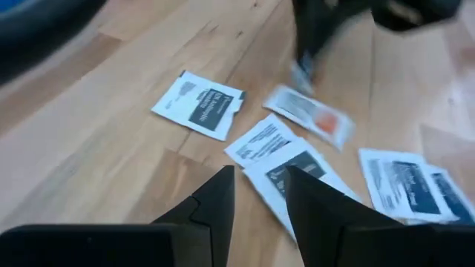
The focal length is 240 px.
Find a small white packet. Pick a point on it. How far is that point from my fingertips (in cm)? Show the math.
Where the fingertips would meet: at (261, 178), depth ≈ 11.0 cm
Small white packet: at (319, 118), depth ≈ 18.8 cm
Forward = object depth - fingertip depth = 18.8 - 11.0 = 7.8 cm
Right of the fingertips ≈ 5.3 cm
Down from the fingertips ≈ -3.3 cm
Total distance = √(forward² + right² + down²) = √(7.8² + 5.3² + (-3.3)²) = 10.0 cm
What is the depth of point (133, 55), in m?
0.206
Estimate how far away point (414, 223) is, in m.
0.142
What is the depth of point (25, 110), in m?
0.157
